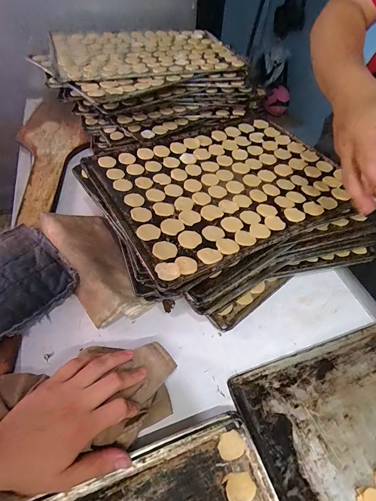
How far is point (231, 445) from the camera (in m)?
0.33
